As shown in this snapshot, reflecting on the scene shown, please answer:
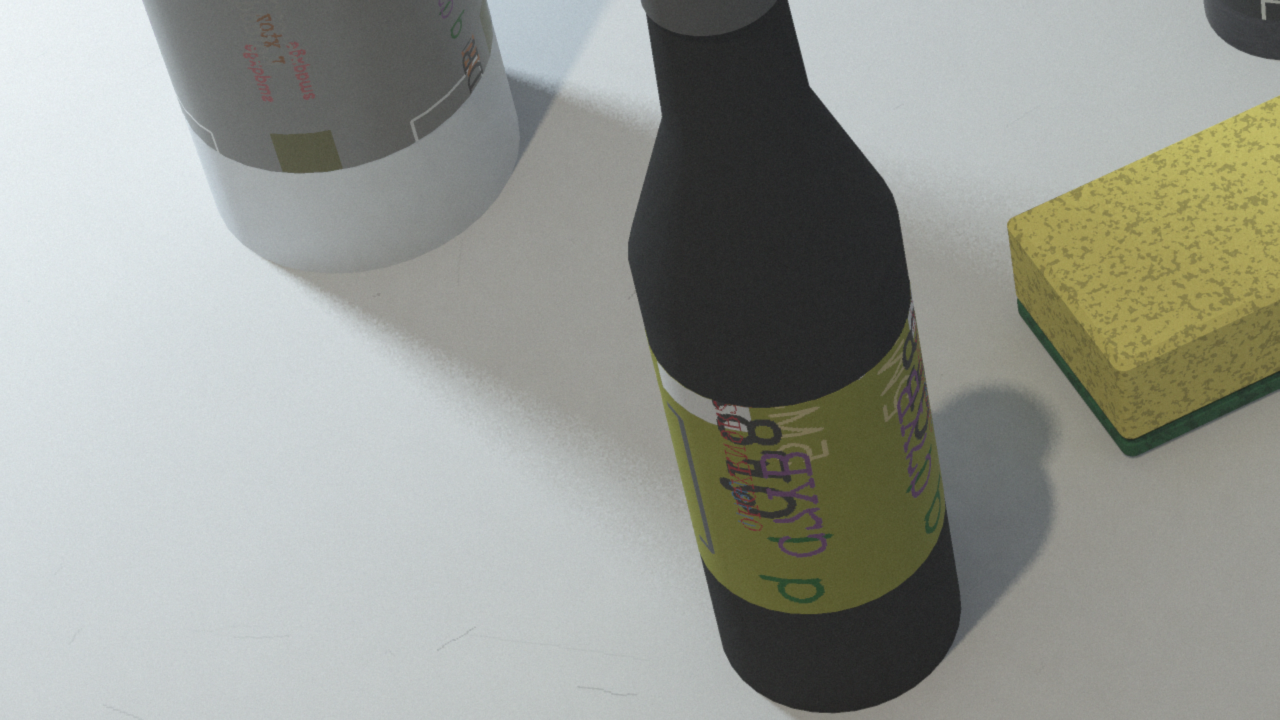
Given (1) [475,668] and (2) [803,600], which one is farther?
(1) [475,668]

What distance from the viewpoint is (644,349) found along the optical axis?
1.00 m

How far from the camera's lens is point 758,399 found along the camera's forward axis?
823 millimetres

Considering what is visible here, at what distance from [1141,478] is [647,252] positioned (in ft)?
0.60

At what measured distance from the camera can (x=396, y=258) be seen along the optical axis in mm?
1030

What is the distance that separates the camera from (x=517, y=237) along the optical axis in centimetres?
103.1

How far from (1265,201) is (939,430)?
0.10 meters

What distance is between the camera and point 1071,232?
0.95 meters

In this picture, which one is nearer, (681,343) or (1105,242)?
(681,343)

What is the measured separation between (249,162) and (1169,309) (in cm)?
25.0

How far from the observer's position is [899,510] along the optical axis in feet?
2.84

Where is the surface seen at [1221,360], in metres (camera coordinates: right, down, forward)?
(0.144, 0.000, 0.934)

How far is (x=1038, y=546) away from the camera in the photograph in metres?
0.93

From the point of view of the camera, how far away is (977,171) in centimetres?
101.9

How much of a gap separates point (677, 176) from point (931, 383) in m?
0.19

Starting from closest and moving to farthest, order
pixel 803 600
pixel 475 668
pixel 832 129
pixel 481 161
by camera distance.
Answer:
pixel 832 129 < pixel 803 600 < pixel 475 668 < pixel 481 161

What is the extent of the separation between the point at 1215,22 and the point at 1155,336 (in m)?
0.14

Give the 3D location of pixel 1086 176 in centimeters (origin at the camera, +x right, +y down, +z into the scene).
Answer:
(11.9, -4.9, 101.1)

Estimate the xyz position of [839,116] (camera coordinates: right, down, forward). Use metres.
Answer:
(0.055, -0.067, 1.041)

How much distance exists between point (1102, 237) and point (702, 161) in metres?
0.19

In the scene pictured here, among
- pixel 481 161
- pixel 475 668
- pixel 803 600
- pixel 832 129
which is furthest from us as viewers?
pixel 481 161

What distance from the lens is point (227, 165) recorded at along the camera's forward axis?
101.5 centimetres
